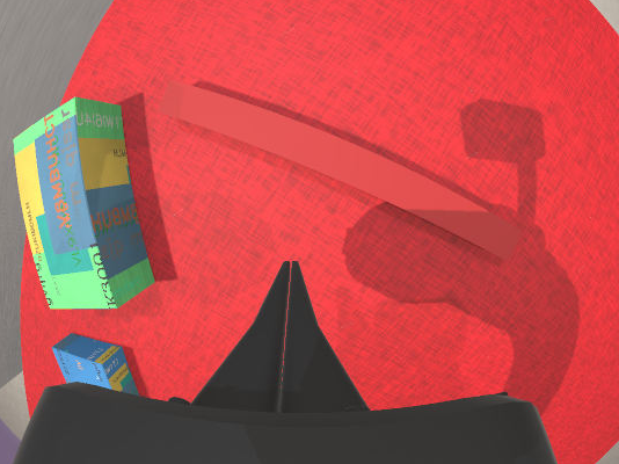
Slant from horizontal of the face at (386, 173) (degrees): 0°
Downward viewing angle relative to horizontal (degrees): 76°
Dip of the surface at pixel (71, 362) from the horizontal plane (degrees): 1°
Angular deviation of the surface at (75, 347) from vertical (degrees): 0°
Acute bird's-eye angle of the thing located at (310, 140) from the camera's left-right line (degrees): 22°
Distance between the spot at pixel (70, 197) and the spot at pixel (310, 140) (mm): 163 mm
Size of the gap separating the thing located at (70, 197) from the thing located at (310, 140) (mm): 50 mm
